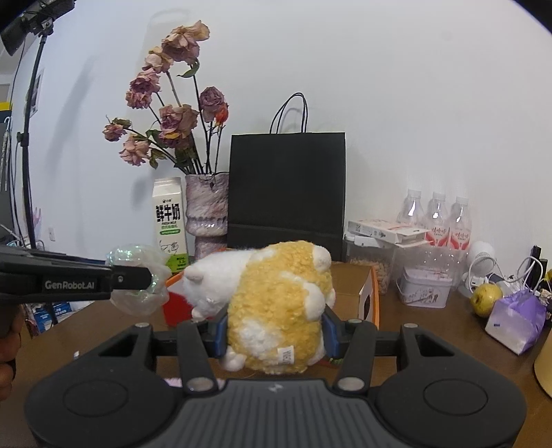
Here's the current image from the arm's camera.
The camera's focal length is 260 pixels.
- Camera-wise, the spot at (286, 264) or the spot at (287, 330), which is closer?
- the spot at (287, 330)
- Is the spot at (453, 270) more than 100 cm from where the picture was taken? Yes or no?
- no
- Estimate depth: the spot at (405, 303).
- roughly 46 cm
- Would you say the spot at (108, 210) sits under 50 cm away from the camera? Yes or no?
- no
- Say the depth of the spot at (357, 238).
- roughly 48 cm
- How far into the scene is the spot at (140, 51), counting from the camera?
- roughly 62 cm
